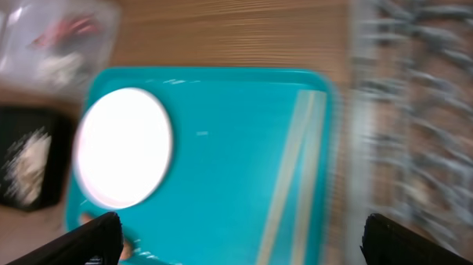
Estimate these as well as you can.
the chopsticks @ column 290, row 177 distance from fingertips = 23.1 centimetres
